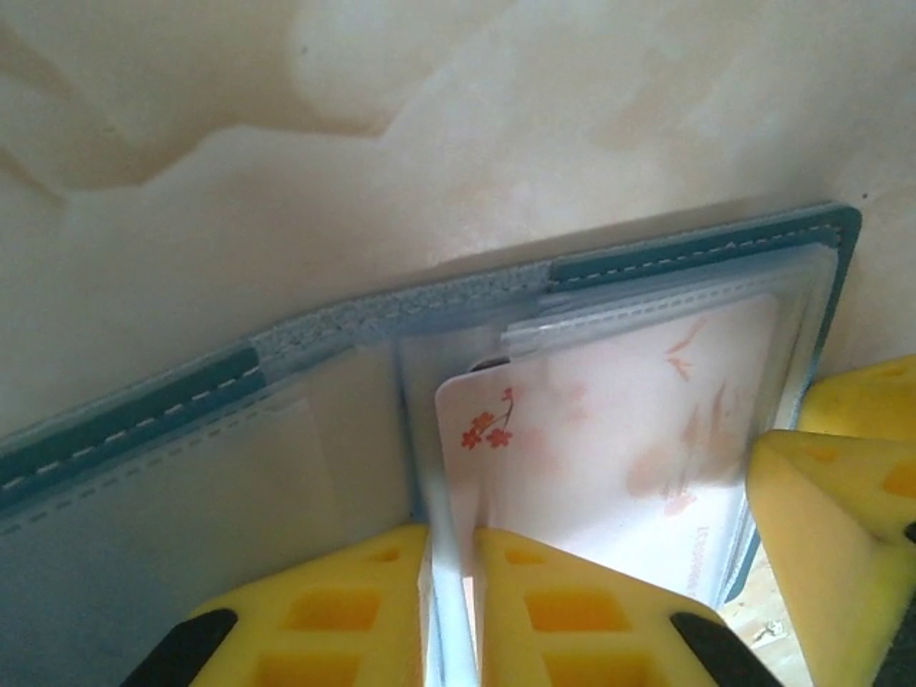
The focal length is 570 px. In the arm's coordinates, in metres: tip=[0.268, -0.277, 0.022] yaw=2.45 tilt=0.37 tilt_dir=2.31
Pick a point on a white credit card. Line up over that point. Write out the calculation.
White credit card: at (616, 430)
Spot straight below the gripper: (453, 553)
Offset right in the picture ≈ 0.028 m
Offset up in the picture ≈ 0.018 m
Picture right, in the arm's axes = (cos(yaw), sin(yaw)) = (cos(2.45), sin(2.45)) = (-0.770, 0.638)
Picture up, in the arm's axes = (-sin(yaw), cos(yaw)) = (-0.638, -0.770)
Move = offset right · picture right + offset up · picture up = 0.028 · (-0.770, 0.638) + 0.018 · (-0.638, -0.770) = (-0.033, 0.004) m
New position = tip + move = (0.268, -0.277) + (-0.033, 0.004) = (0.235, -0.273) m
Length of the move = √((-0.033)² + 0.004²) = 0.033 m
Lined up to begin with (within 0.02 m)? 0.033 ≥ 0.02, so no
